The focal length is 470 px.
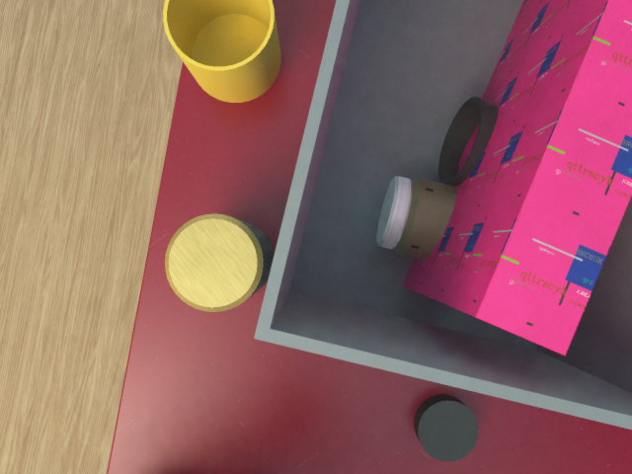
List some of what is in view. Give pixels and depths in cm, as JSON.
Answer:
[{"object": "cap", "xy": [445, 428], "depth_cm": 44.1}, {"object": "can", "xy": [217, 262], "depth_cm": 35.2}]

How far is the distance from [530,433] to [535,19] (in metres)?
0.379

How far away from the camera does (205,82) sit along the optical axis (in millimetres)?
420

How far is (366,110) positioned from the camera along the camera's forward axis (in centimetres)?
46.3

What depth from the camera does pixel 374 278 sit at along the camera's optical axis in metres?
0.460

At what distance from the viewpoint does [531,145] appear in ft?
0.916

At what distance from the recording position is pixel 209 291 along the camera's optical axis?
0.352 meters

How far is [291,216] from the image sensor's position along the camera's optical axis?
0.243 metres

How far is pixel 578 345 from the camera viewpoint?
0.395 meters

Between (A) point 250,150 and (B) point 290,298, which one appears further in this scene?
(A) point 250,150

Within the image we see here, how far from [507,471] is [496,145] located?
320 millimetres

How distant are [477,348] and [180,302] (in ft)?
0.902

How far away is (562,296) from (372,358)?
4.26 inches

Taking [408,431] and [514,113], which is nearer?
[514,113]

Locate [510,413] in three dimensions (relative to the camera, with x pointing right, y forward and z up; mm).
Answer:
(189, 461, -172)

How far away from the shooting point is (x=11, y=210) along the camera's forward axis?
1.188 m

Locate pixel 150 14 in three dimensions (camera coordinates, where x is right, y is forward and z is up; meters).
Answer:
(-0.420, 1.202, 0.566)
